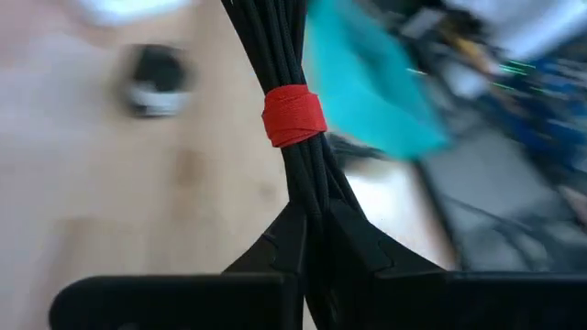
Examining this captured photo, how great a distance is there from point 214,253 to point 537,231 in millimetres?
2811

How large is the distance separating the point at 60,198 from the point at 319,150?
0.445ft

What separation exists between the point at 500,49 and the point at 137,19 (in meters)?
4.234

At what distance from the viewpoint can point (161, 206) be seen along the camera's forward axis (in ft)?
0.586

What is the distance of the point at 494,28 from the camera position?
331.0 cm

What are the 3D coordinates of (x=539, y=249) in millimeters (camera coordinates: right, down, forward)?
(1878, 660, 2234)

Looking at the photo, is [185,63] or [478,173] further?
[478,173]

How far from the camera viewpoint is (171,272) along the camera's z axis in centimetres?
16.2

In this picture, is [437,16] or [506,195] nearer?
[437,16]

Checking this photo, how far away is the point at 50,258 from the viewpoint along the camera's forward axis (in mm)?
133

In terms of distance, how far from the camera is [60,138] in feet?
0.533

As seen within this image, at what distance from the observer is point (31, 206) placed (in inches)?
5.45

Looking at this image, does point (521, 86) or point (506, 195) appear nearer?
point (521, 86)

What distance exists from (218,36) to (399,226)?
291 mm

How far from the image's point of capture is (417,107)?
1.493 ft

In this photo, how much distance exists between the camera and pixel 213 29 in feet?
1.041

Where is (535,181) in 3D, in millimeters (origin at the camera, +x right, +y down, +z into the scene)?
(3389, 257, 4107)
